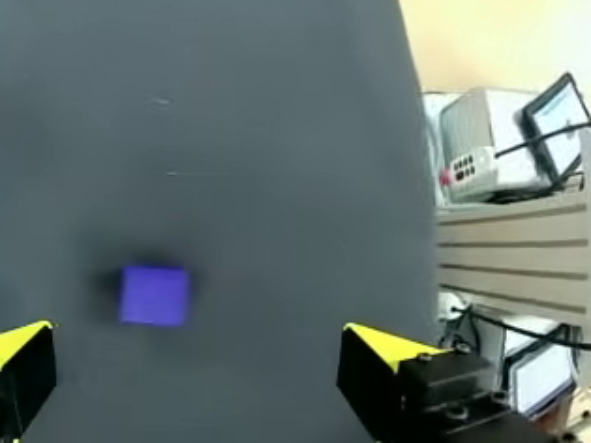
Which would the camera see as farther away: the surface at 490,12 or the surface at 175,402? the surface at 490,12
depth from camera for the purple cube at pixel 154,295
Use inches. about 7.6 in
At what distance from the camera does the surface at 280,87 appear, in inches? about 9.4 in
Work out how far the surface at 137,42 is from the camera's viewpoint. Use inches. about 8.9 in
